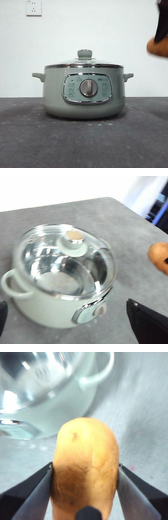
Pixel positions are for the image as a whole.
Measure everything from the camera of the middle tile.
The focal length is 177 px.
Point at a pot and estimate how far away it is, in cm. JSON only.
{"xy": [57, 293], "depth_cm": 33.5}
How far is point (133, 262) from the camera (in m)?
0.677
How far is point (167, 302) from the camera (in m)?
0.573
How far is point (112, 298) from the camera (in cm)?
53.5
